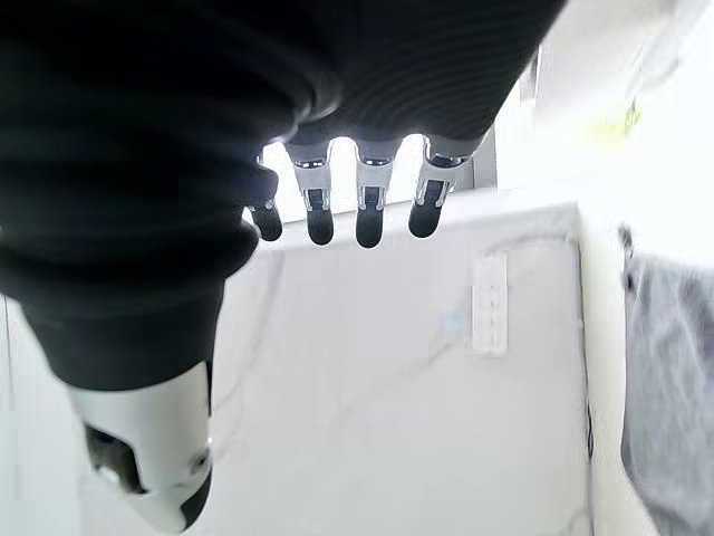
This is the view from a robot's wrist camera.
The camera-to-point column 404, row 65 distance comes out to three inches.
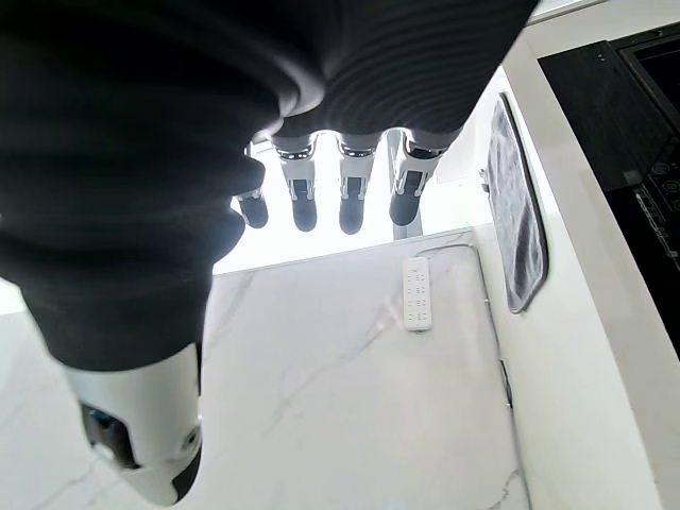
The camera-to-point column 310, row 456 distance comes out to thirty-one inches.
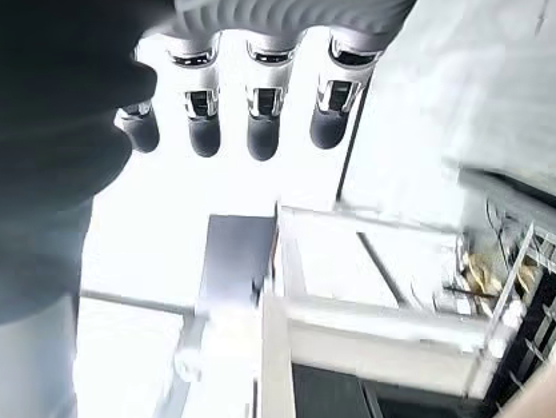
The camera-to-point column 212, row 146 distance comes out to seven inches.
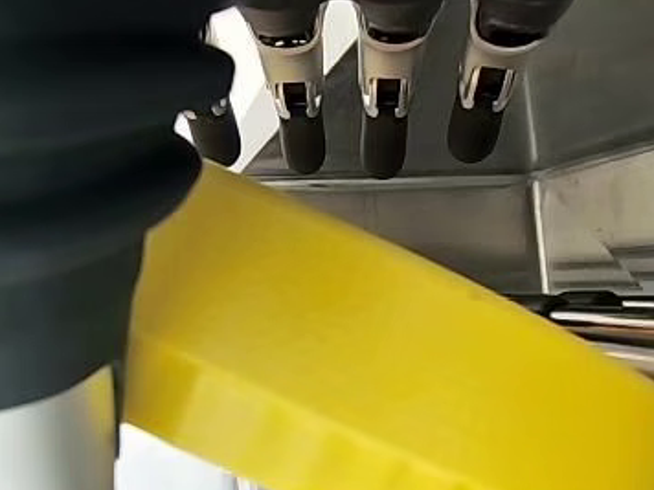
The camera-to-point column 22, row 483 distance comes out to three inches.
